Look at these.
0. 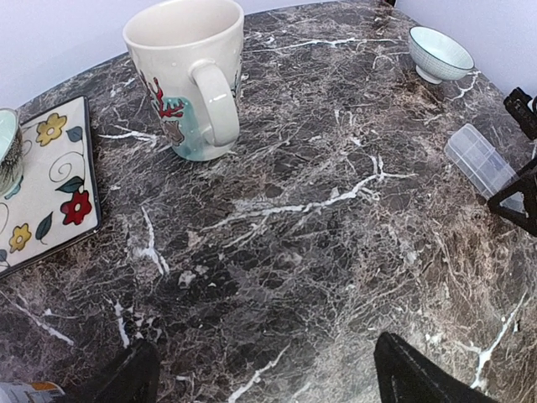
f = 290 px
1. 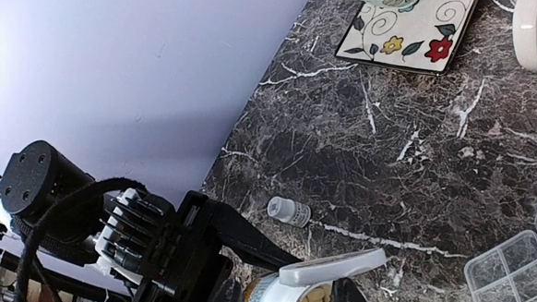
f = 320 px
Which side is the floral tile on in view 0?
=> left
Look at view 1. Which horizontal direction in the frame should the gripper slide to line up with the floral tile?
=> right
